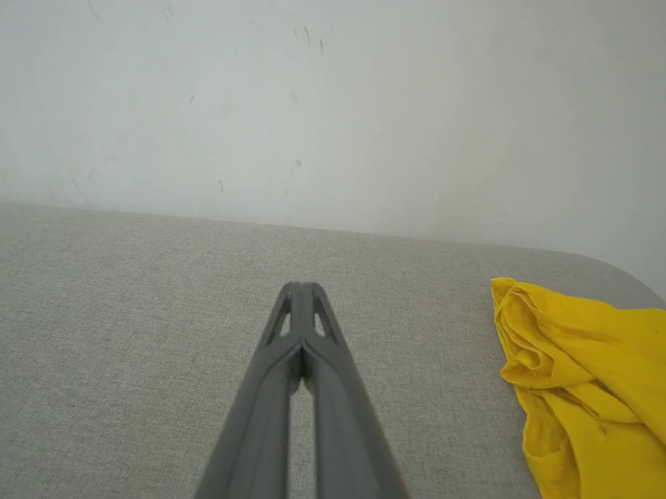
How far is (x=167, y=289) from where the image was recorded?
283 mm

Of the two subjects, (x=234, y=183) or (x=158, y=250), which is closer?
(x=158, y=250)

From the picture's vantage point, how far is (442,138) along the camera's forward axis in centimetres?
47.0

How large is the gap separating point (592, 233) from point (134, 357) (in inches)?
24.20

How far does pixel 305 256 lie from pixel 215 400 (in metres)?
0.17

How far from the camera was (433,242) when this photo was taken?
15.93 inches

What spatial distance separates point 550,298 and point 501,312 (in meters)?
0.04

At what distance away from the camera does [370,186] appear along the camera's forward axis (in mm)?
513

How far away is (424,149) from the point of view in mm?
478

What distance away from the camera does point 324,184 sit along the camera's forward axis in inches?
20.32

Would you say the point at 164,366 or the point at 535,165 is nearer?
the point at 164,366

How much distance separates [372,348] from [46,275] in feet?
0.95

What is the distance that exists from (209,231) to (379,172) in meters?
0.26

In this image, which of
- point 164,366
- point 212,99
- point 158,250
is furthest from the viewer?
point 212,99

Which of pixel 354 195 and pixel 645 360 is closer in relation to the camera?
pixel 645 360

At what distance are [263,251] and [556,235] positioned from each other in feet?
1.48

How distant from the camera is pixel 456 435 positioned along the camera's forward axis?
203 mm

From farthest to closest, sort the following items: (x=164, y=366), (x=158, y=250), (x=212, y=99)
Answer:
(x=212, y=99), (x=158, y=250), (x=164, y=366)

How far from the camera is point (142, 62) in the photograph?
43.2cm

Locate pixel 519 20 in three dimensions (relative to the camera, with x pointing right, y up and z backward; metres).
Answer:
(0.210, 0.258, -0.390)

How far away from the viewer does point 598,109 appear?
1.435 ft

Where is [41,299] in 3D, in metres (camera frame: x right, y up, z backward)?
(-0.238, -0.041, -0.256)

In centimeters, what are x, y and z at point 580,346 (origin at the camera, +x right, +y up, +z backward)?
(16.2, -6.4, -23.4)
